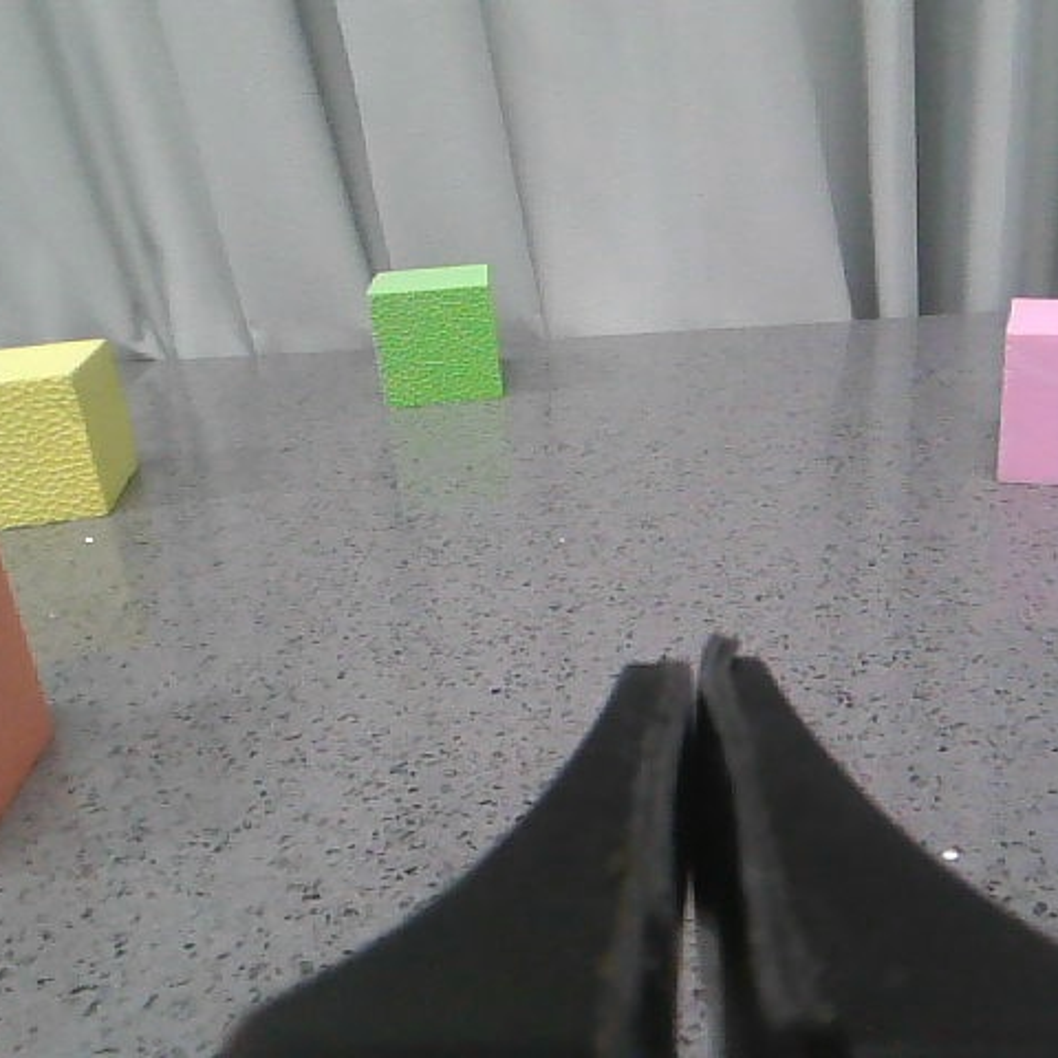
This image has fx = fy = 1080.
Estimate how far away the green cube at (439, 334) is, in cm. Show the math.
Actual size ≈ 5.9 cm
Endpoints: (375, 341), (494, 329)
Size in pixels = sqrt((494 - 375)^2 + (341 - 329)^2) = 120 px
Depth = focal length * actual size / size in pixels = 1080 * 5.9 / 120 = 53.1 cm
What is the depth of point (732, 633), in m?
0.32
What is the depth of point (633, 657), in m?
0.32
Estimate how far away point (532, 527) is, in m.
0.41
